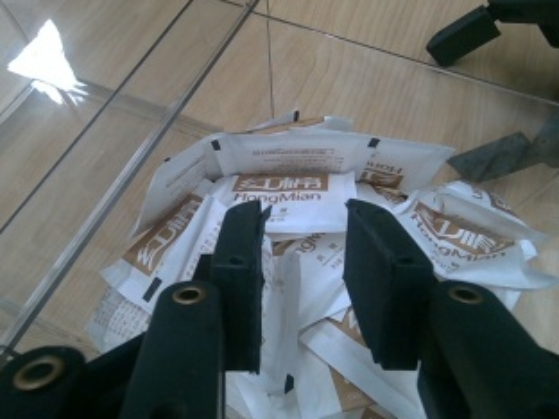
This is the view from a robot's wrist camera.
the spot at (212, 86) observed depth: 26.6 cm
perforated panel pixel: Perforated panel not visible
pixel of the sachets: (307, 188)
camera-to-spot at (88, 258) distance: 21.5 cm
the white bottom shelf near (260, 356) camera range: Not in this picture
